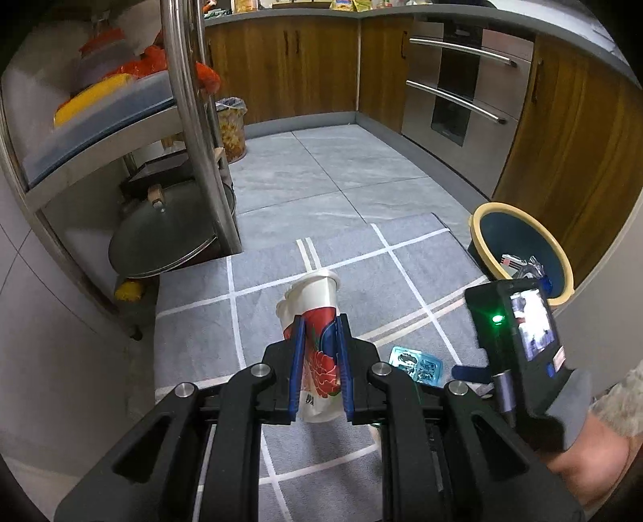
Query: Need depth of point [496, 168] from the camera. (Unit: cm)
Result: 62.8 cm
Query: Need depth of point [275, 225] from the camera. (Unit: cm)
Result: 78.4 cm
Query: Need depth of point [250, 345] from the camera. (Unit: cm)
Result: 28.3 cm
